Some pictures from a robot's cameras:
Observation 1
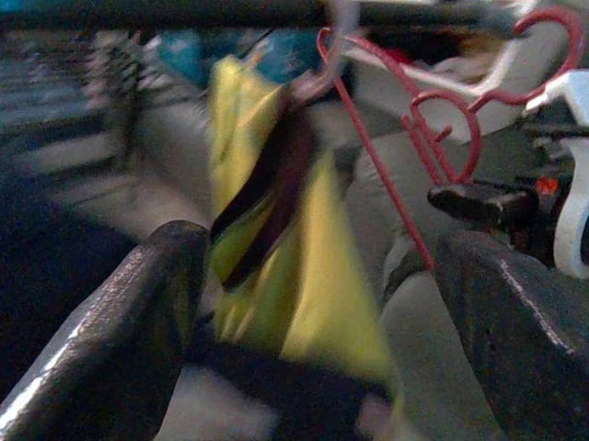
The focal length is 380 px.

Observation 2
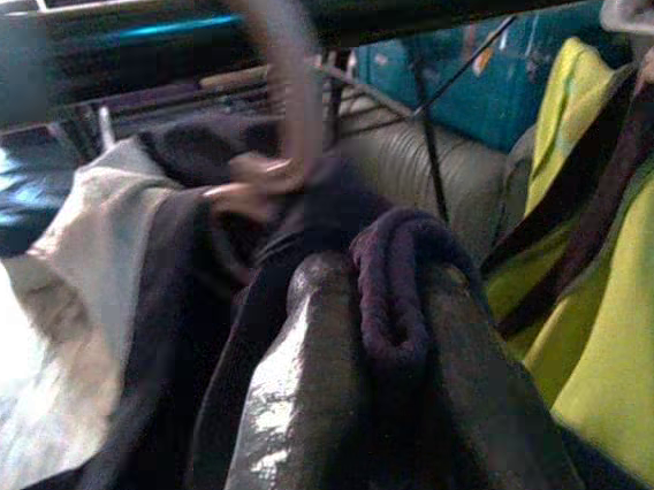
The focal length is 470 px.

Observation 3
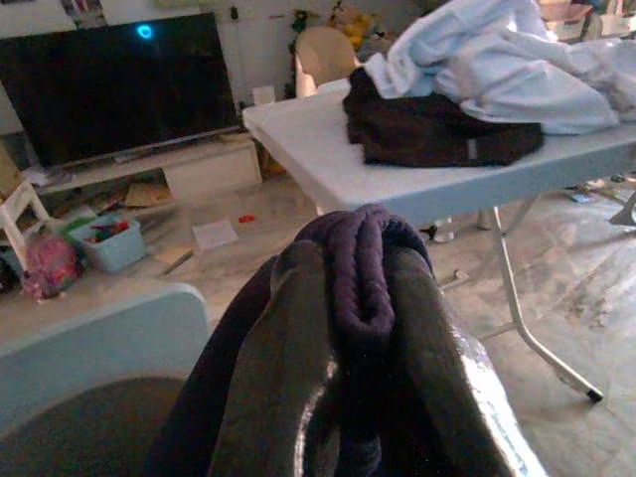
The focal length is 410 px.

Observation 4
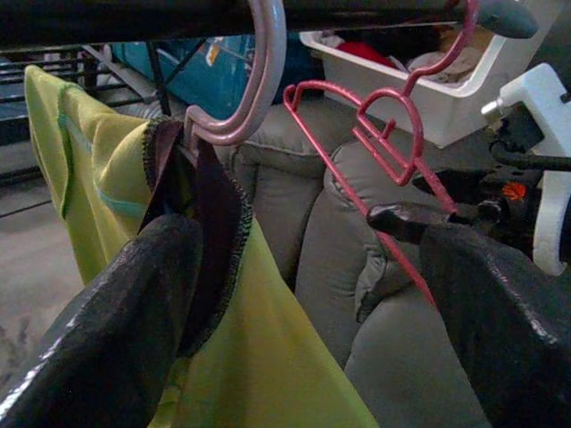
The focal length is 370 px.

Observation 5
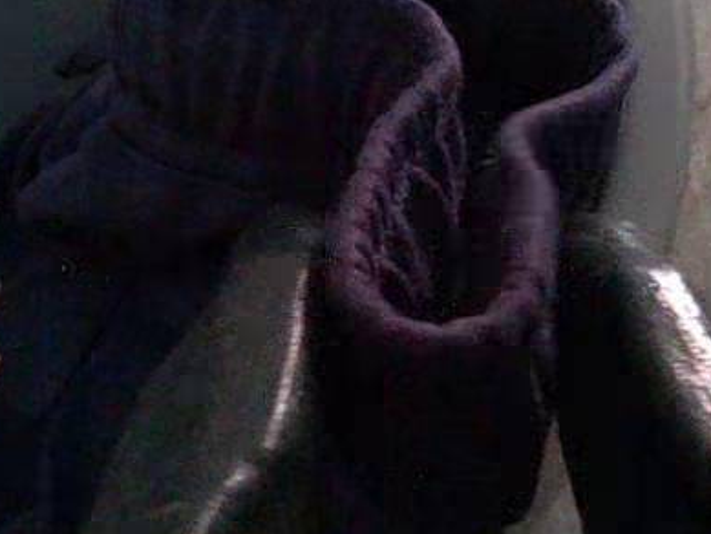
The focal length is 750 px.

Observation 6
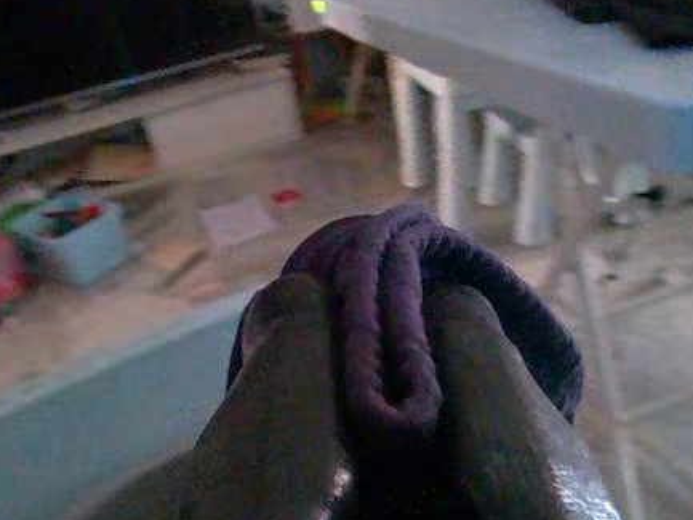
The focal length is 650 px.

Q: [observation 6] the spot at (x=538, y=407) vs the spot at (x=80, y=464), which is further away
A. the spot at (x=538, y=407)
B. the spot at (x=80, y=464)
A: B. the spot at (x=80, y=464)
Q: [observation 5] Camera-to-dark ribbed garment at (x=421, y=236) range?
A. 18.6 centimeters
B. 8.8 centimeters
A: B. 8.8 centimeters
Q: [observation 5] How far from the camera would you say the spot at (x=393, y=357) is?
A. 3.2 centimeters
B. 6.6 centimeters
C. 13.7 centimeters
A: B. 6.6 centimeters
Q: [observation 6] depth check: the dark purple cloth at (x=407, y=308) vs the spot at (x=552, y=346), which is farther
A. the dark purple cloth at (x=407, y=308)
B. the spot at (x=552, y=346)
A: B. the spot at (x=552, y=346)
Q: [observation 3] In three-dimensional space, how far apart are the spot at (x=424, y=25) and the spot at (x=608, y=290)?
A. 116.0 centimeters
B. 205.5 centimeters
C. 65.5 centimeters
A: A. 116.0 centimeters
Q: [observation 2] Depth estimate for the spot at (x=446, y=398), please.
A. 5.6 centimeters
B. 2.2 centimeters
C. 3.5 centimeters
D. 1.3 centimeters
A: A. 5.6 centimeters
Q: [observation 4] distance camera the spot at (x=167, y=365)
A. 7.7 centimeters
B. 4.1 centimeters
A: A. 7.7 centimeters
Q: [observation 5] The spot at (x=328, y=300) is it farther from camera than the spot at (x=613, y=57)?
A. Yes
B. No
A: B. No
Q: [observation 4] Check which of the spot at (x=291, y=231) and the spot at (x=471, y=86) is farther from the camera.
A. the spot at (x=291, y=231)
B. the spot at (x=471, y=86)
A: A. the spot at (x=291, y=231)
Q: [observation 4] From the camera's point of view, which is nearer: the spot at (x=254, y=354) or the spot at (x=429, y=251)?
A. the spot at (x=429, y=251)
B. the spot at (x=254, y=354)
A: A. the spot at (x=429, y=251)
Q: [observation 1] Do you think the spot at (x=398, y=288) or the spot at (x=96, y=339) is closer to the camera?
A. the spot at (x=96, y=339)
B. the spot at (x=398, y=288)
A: A. the spot at (x=96, y=339)
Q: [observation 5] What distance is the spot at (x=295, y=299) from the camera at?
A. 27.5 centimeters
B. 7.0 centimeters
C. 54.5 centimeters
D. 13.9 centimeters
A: B. 7.0 centimeters
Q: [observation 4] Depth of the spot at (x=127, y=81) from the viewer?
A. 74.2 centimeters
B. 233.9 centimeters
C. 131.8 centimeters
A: A. 74.2 centimeters
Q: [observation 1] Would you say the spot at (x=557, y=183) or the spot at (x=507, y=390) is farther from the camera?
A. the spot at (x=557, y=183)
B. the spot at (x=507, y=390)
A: A. the spot at (x=557, y=183)
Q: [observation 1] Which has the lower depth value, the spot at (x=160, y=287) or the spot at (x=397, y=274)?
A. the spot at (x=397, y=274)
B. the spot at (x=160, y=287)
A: B. the spot at (x=160, y=287)
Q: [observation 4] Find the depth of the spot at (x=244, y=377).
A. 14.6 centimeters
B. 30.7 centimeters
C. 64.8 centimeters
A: A. 14.6 centimeters
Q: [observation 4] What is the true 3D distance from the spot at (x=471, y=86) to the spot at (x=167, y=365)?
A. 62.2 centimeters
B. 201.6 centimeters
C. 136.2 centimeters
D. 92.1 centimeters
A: A. 62.2 centimeters
